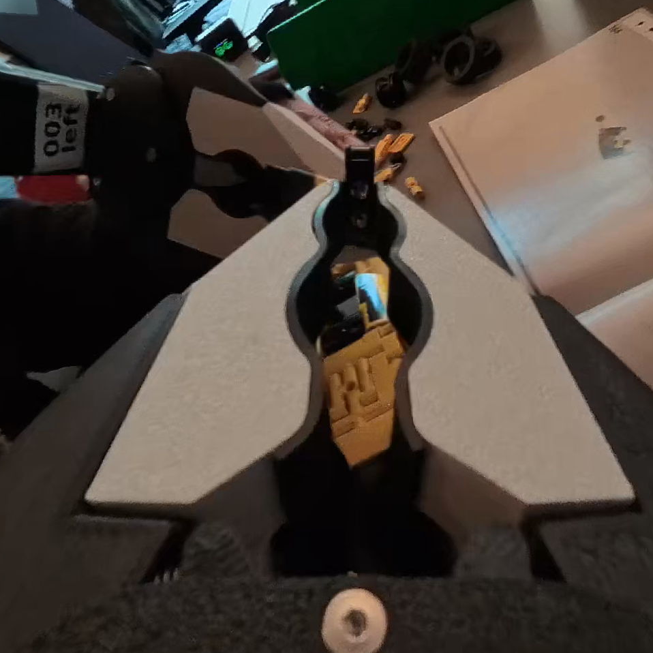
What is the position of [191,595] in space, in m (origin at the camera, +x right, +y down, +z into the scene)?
(-0.012, 0.024, 0.057)

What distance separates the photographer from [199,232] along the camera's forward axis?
229 millimetres

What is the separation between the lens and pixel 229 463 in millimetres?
72

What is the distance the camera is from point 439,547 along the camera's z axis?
0.719 feet

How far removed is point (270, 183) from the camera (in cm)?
23.3

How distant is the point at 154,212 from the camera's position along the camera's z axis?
0.243 meters

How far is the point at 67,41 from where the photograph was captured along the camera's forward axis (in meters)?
1.209

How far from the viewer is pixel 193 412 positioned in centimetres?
7.8

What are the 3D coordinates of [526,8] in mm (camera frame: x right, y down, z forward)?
(205, -328, 505)

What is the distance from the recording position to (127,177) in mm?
247

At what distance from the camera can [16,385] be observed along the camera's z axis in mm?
464
